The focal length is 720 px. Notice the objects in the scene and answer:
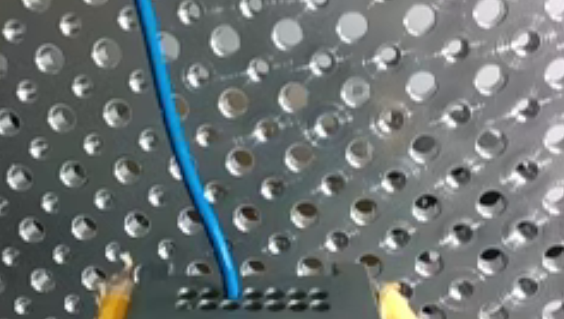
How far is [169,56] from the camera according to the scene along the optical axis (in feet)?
0.776

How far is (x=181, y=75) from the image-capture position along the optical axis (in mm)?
237

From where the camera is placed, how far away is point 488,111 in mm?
231

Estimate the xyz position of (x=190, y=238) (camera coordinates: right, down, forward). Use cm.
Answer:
(-3.2, 2.8, 25.2)

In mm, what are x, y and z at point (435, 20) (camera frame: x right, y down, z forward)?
(46, -42, 225)

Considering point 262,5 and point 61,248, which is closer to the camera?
point 262,5

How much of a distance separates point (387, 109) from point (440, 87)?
17 mm

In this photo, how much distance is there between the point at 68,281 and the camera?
0.262m

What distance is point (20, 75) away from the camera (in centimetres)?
24.3

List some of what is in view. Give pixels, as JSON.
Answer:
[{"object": "blue cable", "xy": [174, 111]}]

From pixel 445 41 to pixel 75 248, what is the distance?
0.477ft

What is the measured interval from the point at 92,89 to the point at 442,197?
4.80 inches

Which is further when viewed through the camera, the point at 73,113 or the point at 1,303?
the point at 1,303

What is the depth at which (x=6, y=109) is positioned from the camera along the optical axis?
24.7 cm

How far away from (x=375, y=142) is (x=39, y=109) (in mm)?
114

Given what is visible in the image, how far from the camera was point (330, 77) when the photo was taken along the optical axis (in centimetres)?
23.3

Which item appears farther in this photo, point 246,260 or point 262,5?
point 246,260

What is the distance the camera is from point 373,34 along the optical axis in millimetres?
228
